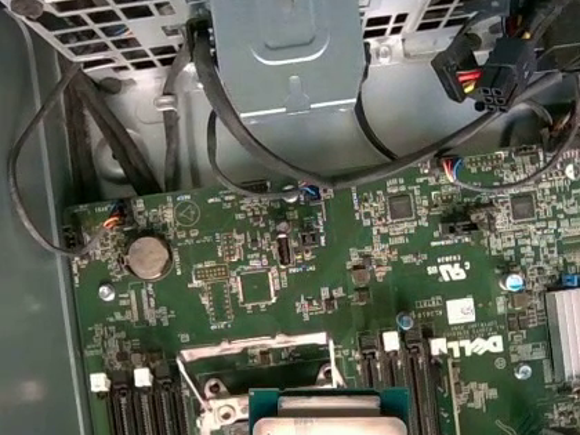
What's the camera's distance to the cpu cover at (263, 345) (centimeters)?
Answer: Close to 26.0 centimeters.
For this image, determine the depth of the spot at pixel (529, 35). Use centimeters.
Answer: Estimated at 18.2 centimeters.
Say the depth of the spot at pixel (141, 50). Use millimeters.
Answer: The camera is 253 millimeters from the spot at pixel (141, 50).
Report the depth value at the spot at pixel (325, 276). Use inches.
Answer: Somewhere near 10.3 inches.
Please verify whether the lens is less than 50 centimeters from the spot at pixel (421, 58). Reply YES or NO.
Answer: YES.
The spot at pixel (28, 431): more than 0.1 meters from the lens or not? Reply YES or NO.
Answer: YES.
